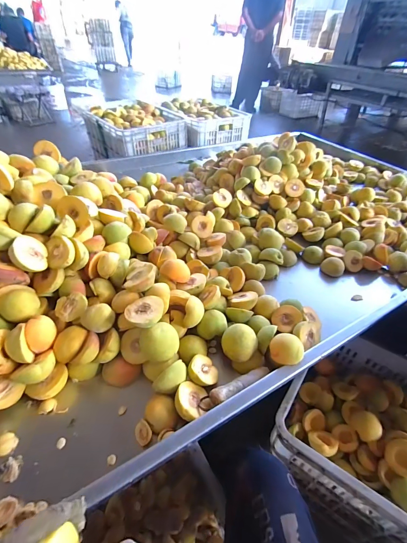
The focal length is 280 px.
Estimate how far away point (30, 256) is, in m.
0.46
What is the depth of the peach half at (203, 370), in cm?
48.2
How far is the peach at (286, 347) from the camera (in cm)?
48.8
